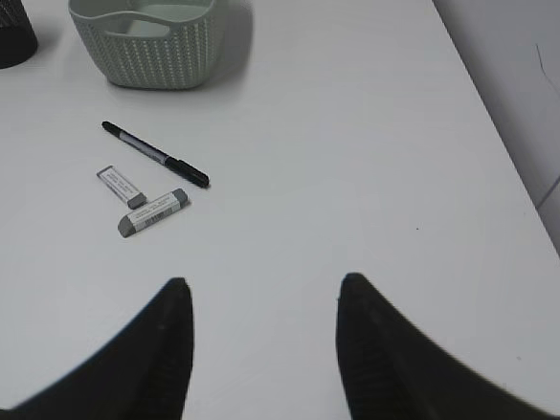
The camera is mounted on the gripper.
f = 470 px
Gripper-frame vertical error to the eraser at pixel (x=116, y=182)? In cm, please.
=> You'd move 8.0 cm down.
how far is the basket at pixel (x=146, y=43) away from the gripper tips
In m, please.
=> 0.414 m, roughly.
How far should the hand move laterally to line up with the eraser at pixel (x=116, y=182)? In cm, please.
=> My estimate is 13.4 cm left.
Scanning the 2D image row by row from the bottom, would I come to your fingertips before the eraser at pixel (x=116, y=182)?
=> Yes.
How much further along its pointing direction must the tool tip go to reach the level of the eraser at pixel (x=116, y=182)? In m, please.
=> 0.308 m forward.
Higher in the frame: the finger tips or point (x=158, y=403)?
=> In the frame, the finger tips appear higher than point (x=158, y=403).
